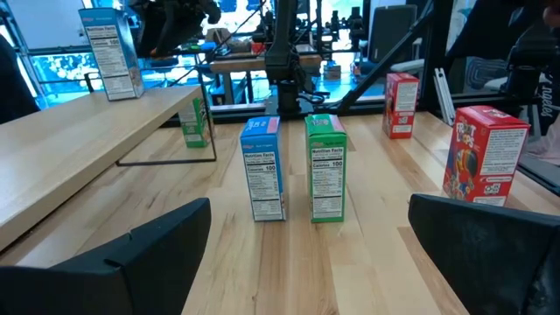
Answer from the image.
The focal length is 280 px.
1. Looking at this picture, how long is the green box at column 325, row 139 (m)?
0.143
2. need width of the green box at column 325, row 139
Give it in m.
0.044
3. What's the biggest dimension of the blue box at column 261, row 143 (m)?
0.140
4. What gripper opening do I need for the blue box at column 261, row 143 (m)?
0.044
